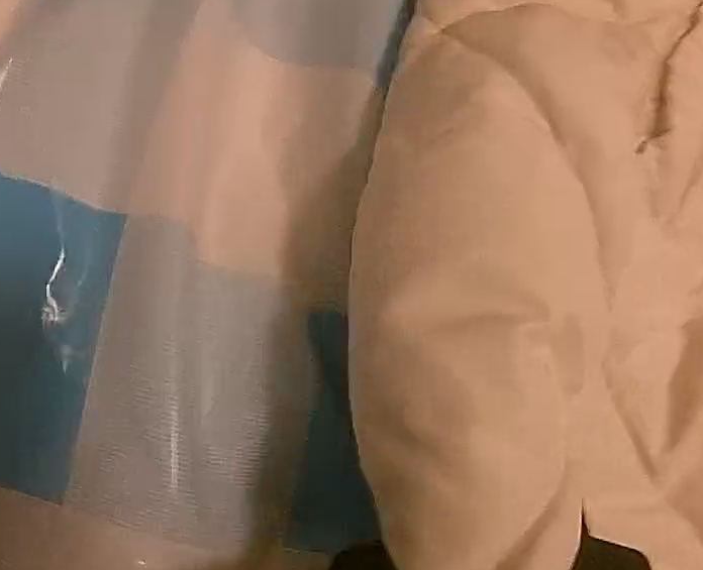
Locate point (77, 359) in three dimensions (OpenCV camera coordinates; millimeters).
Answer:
(-47, 11, 99)

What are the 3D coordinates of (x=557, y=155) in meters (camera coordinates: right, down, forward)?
(0.040, -0.027, 0.119)

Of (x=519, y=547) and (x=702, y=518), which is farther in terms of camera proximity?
(x=702, y=518)

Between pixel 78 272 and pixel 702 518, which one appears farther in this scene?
pixel 702 518

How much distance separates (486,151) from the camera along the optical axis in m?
0.112

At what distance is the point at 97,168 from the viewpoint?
4.20 inches

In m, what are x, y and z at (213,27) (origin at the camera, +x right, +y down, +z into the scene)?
(-0.031, -0.054, 0.122)

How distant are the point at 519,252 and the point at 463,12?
0.076 m

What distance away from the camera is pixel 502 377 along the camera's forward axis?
0.091m

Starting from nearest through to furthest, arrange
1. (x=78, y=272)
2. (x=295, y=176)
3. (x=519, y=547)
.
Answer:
(x=519, y=547) → (x=78, y=272) → (x=295, y=176)

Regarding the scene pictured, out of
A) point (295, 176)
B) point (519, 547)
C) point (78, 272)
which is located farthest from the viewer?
point (295, 176)

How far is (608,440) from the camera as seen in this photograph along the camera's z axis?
142 millimetres

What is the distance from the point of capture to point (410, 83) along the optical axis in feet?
0.431

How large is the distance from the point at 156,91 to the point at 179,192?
0.021 metres

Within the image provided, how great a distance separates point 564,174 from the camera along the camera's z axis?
4.62 inches

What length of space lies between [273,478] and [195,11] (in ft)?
0.312

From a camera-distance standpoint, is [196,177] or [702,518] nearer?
[196,177]

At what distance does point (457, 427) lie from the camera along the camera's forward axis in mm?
87

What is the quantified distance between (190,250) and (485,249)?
0.052 meters

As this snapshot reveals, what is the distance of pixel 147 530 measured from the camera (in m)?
0.098

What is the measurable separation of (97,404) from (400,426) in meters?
0.052

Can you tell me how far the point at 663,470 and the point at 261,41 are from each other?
0.145 meters

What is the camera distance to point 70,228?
0.338ft
